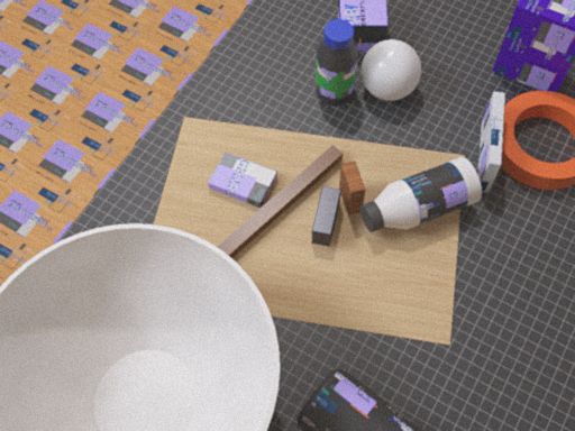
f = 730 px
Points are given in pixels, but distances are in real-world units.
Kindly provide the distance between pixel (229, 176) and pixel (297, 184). About 7 centimeters.
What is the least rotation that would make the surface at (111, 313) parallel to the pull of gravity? About 47 deg.
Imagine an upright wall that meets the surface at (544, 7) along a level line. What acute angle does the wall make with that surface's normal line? About 0 deg.
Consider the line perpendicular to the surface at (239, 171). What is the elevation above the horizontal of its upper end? About 90 deg.
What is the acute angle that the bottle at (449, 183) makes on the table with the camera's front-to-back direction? About 69 deg.
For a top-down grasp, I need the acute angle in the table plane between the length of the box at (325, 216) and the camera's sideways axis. About 77 deg.
